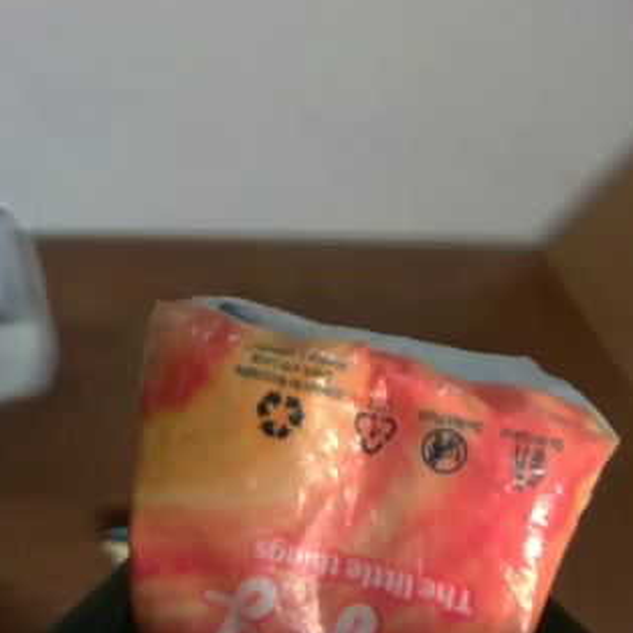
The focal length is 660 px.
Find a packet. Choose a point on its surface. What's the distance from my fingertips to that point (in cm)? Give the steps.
Where the fingertips would meet: pixel (304, 573), depth ≈ 9.5 cm
Packet: pixel (371, 464), depth ≈ 6.9 cm
Ahead = object depth − fingertip depth = 6.9 − 9.5 = -2.6 cm
Right of the fingertips ≈ 0.7 cm
Down from the fingertips ≈ -2.1 cm
Straight-line distance = √(ahead² + right² + down²) = √((-2.6)² + 0.7² + (-2.1)²) = 3.4 cm
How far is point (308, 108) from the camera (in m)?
0.547
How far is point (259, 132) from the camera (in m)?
0.550
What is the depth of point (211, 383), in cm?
7.3
